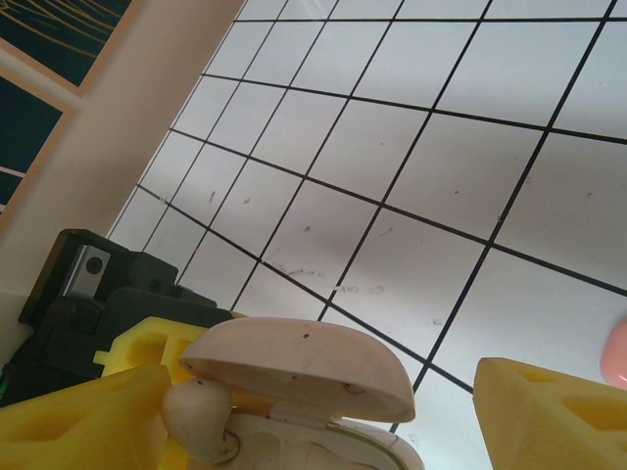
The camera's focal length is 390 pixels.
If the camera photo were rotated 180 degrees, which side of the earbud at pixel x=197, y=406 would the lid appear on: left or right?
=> left
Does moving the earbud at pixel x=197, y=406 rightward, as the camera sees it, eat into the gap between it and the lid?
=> yes
